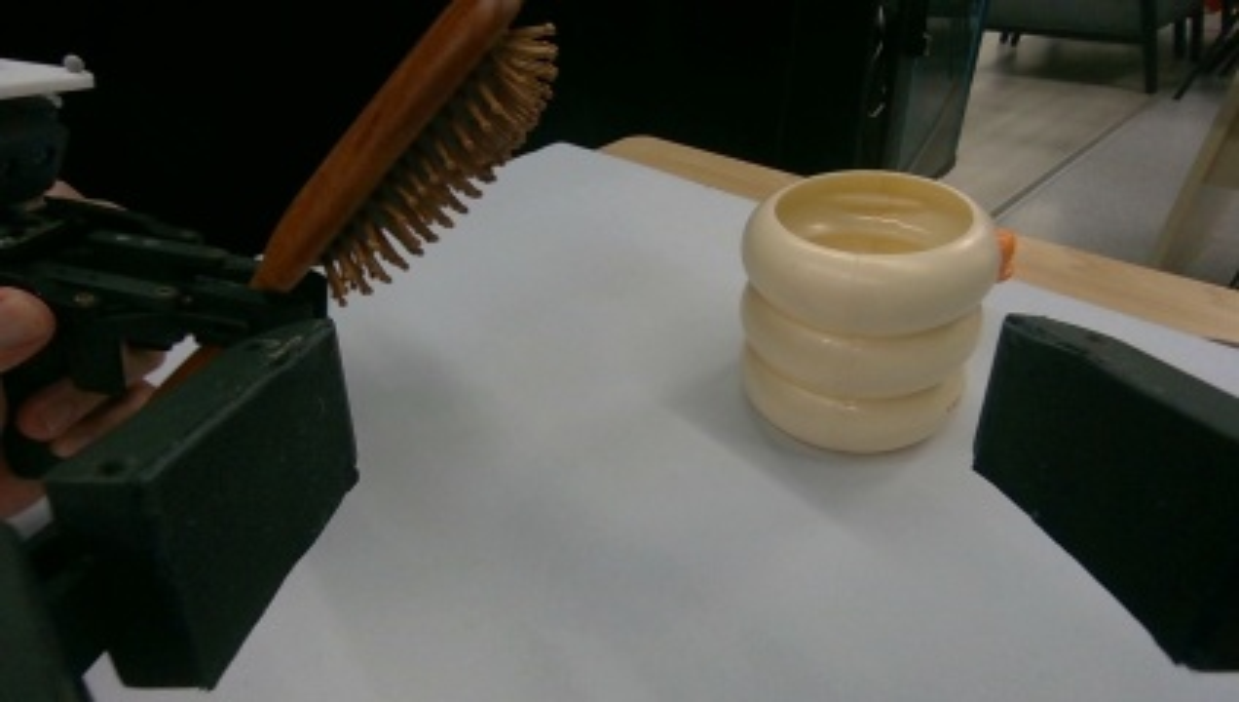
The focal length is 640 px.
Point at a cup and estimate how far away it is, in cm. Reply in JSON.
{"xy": [860, 308], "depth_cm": 23.9}
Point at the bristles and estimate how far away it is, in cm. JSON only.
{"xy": [439, 176], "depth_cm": 20.1}
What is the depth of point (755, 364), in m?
0.30
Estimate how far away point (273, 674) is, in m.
0.23
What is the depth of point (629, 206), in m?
0.52
